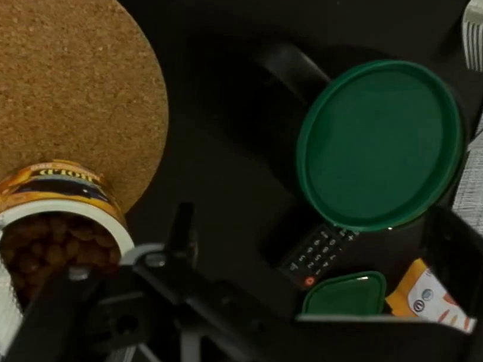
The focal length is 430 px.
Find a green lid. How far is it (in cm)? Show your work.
Position in the image: (379, 142)
Opposite edges: (316, 209), (443, 82)
Span in the image = √((443 - 316)² + (209 - 82)²) = 180 px
Actual span ≈ 8.7 cm
Distance from the camera = focal length × actual span / span in the image = 430 × 8.7 / 180 = 20.8 cm
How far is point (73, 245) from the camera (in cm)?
25.6
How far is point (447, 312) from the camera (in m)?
0.382
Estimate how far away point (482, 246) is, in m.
0.127
